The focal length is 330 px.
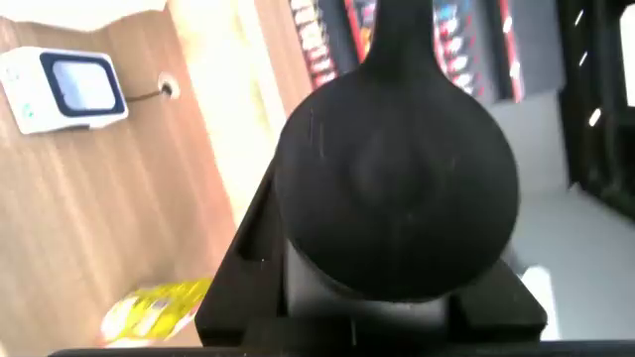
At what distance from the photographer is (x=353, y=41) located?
109.8cm

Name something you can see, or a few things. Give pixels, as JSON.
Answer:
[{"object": "yellow-green snack pouch", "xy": [159, 309]}, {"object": "small white barcode scanner", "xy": [66, 87]}]
